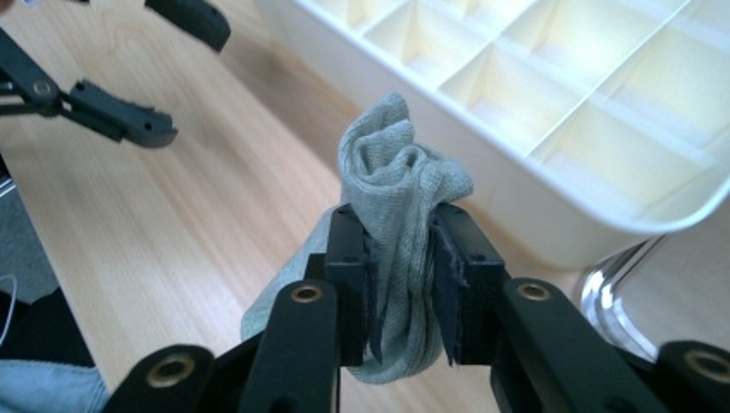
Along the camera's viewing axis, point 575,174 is 209 millimetres out.
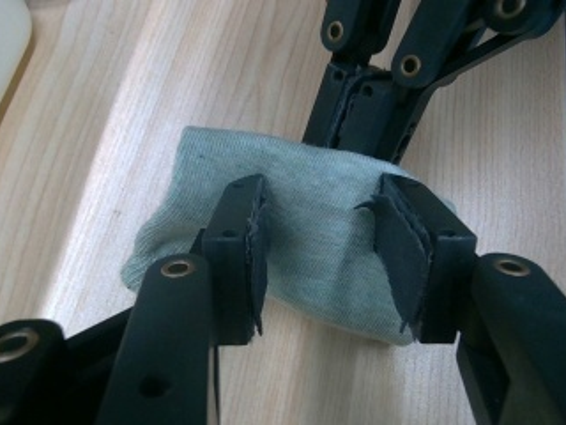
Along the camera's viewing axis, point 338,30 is 100 millimetres out.
